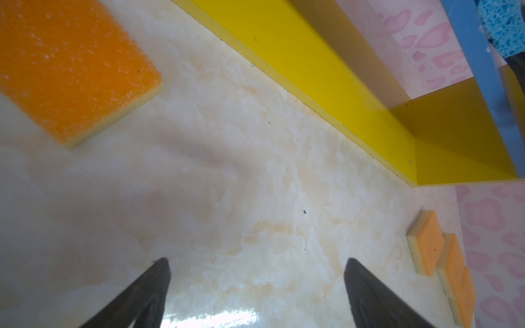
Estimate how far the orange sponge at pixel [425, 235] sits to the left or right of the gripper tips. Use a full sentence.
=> To line the gripper up with the orange sponge at pixel [425, 235], it needs to move 317 mm right.
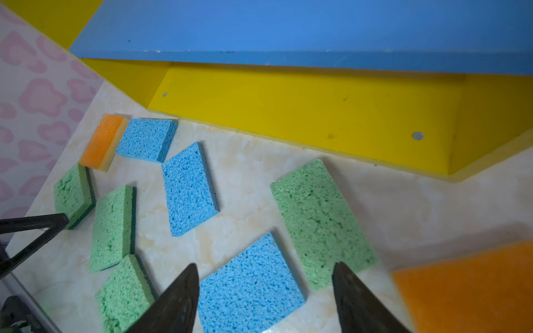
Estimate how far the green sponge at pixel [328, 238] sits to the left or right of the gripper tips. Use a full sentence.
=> To line the gripper up with the green sponge at pixel [328, 238], it needs to move 67 mm right.
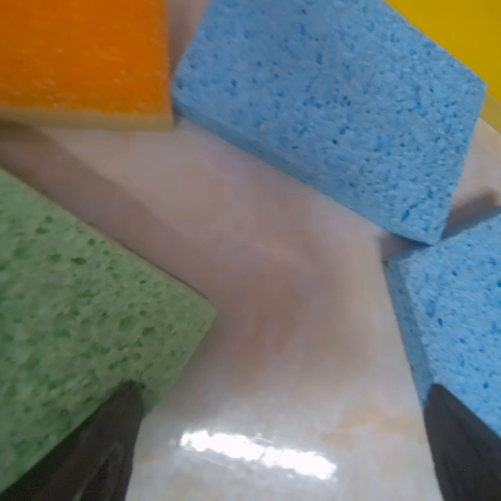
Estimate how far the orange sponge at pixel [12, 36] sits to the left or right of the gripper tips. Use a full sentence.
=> To line the gripper up with the orange sponge at pixel [12, 36], it needs to move 75 mm left.
